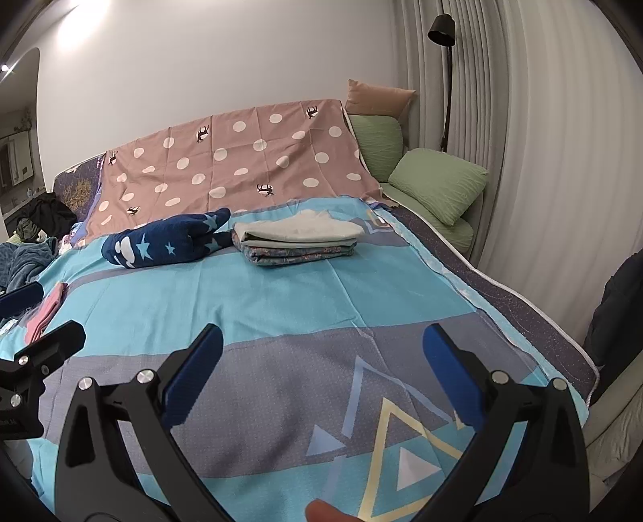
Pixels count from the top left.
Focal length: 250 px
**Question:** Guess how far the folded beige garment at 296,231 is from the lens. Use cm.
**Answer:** 46.6

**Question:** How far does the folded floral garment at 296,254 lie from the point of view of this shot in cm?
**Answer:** 43.5

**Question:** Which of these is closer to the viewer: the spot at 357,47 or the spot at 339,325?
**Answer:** spot at 339,325

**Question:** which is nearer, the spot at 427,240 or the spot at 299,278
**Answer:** spot at 299,278

